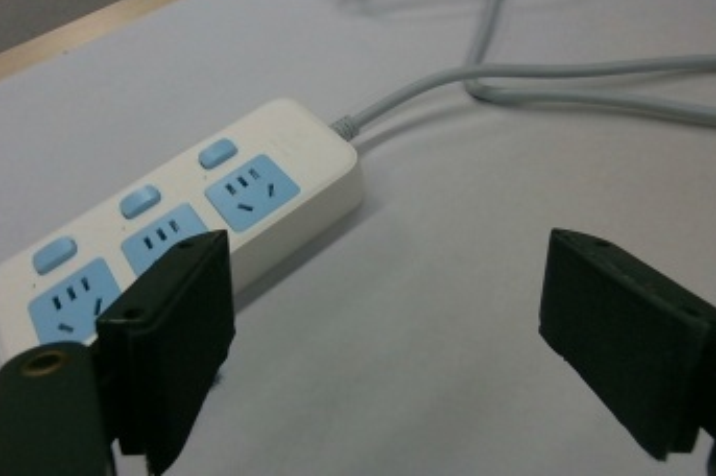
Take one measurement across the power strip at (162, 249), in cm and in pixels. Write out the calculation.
Actual size ≈ 16.4 cm
Edge pixels: (0, 350), (342, 140)
Apparent size = √((342 - 0)² + (350 - 140)²) = 401 px
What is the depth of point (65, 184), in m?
0.268
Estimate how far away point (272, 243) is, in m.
0.199
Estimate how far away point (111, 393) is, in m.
0.067
